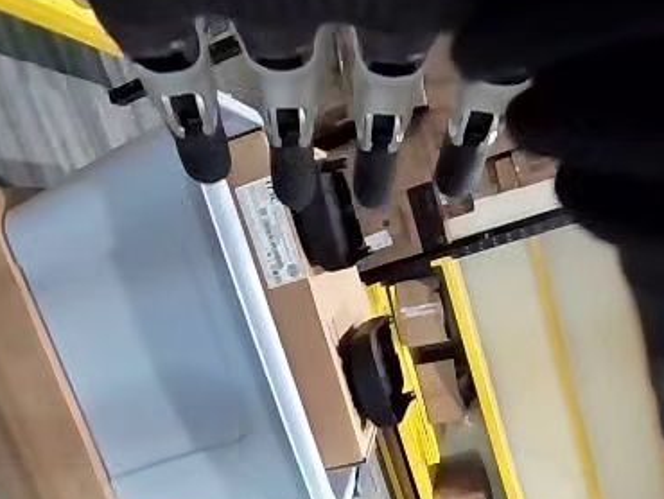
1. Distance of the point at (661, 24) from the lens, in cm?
Approximately 9.2 cm.
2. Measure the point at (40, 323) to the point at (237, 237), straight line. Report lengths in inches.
My estimate is 11.4 in.
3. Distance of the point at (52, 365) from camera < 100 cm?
yes
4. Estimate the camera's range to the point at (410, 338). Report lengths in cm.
211.8 cm from the camera.
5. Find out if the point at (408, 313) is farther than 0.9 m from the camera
yes
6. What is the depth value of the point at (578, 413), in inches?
94.0 in or so.
